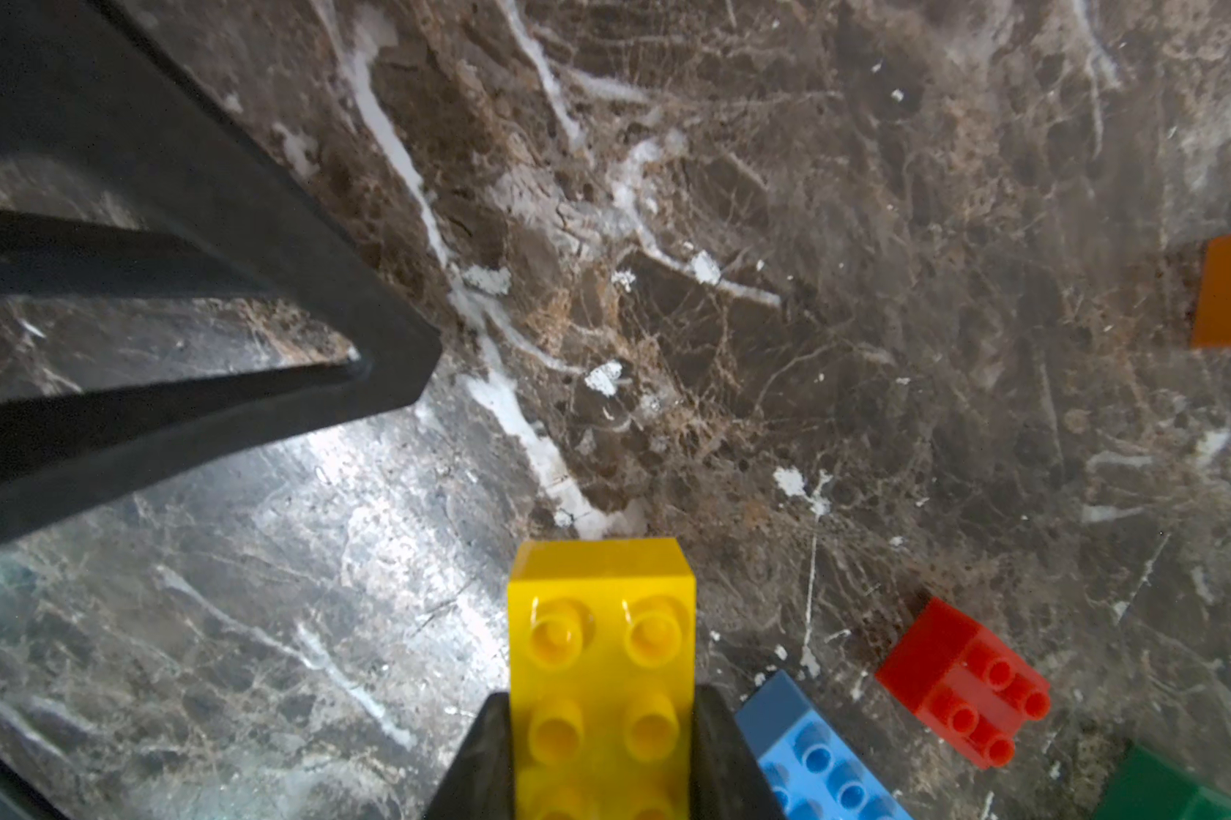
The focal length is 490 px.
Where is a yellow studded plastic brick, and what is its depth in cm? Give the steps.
Pixel: (602, 602)
Edge pixels: (510, 701), (692, 697)
Apparent size = √((692 − 510)² + (701 − 697)²) = 182 px
Actual size ≈ 3.1 cm
Depth = focal length × actual size ÷ apparent size = 490 × 3.1 ÷ 182 = 8.3 cm
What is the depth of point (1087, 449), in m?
0.159
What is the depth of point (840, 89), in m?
0.135
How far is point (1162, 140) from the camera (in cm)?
14.8
